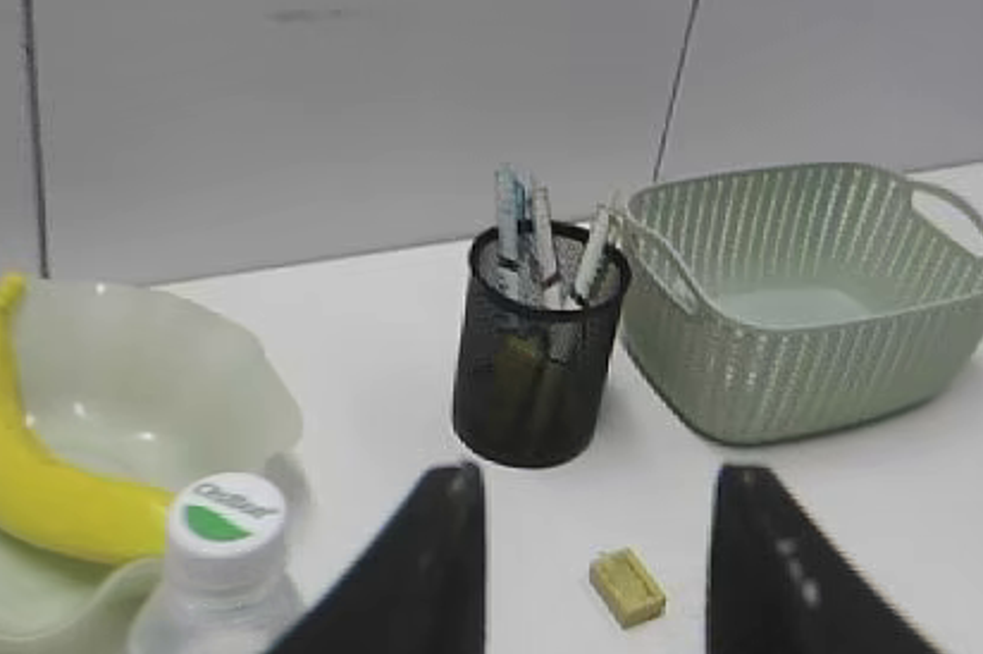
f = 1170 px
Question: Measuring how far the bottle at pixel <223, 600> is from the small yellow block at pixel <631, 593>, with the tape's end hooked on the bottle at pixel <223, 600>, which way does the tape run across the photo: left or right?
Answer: Right

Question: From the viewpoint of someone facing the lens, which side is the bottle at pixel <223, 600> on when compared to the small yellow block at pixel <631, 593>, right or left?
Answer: Right

